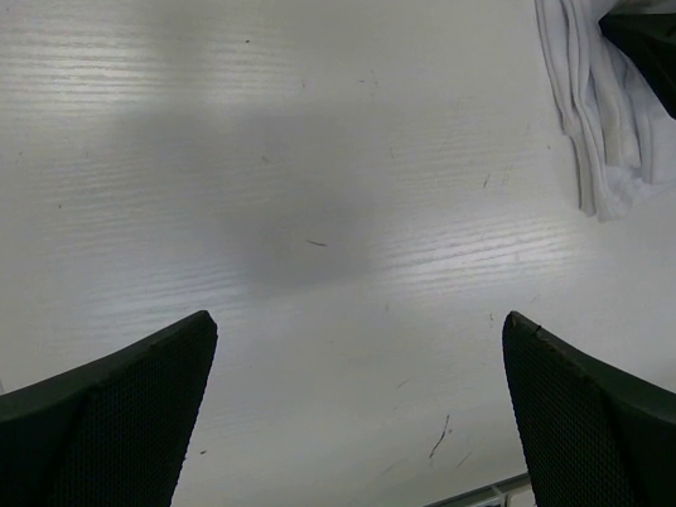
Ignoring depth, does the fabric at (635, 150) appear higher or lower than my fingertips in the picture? Higher.
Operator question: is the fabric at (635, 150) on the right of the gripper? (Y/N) Y.
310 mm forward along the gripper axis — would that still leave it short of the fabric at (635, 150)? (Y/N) N.
